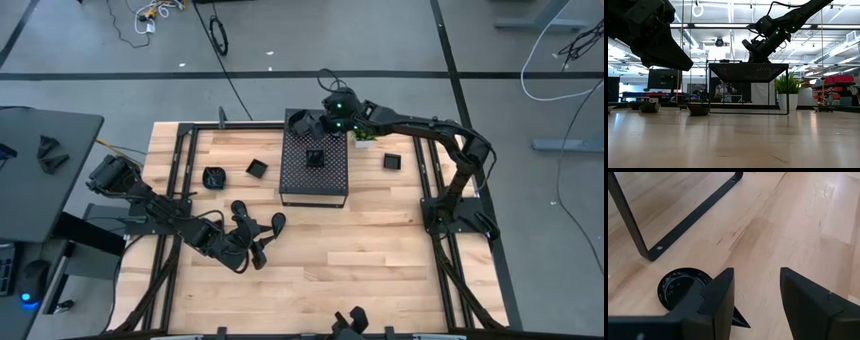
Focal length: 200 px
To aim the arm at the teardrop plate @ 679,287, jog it 71 mm to the left and 52 mm down.
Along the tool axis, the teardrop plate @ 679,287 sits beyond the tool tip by 73 mm.
